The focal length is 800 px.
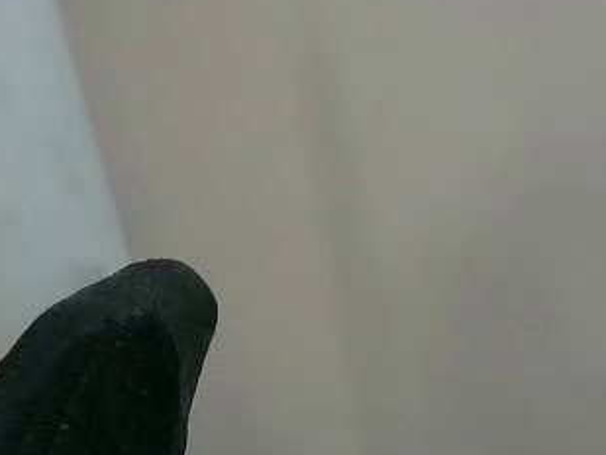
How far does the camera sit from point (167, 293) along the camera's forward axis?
0.298ft

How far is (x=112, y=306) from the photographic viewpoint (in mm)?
83

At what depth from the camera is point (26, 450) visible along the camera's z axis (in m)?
0.07

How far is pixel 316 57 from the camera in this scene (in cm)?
53.8

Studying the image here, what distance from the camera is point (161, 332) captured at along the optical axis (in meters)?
0.09

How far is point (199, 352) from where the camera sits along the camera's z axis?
0.316 feet

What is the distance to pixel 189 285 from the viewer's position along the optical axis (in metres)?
0.10

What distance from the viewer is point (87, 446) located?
2.84 inches

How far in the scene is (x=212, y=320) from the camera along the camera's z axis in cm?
10.2
